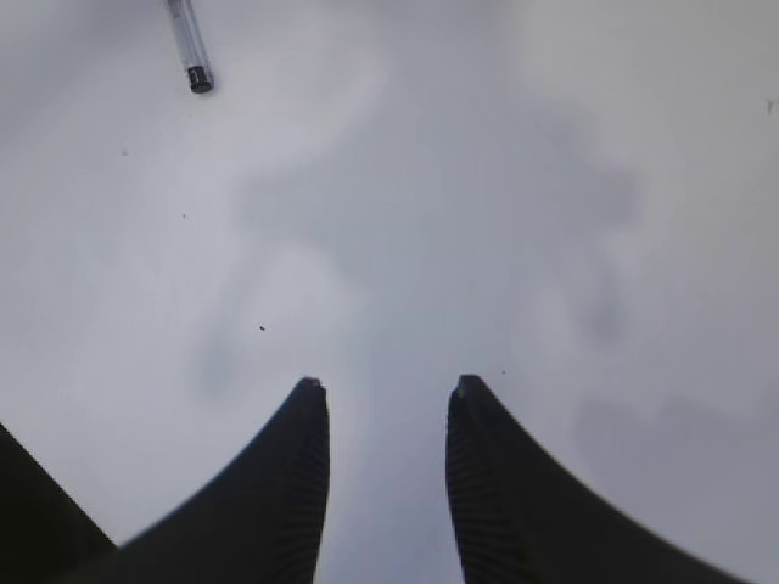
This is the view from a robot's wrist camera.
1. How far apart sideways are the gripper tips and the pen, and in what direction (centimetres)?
That's 8.0 cm left.
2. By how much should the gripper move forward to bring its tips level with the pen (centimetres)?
About 17.4 cm, forward only.
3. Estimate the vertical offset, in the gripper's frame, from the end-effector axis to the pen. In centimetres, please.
Roughly 6.2 cm up.
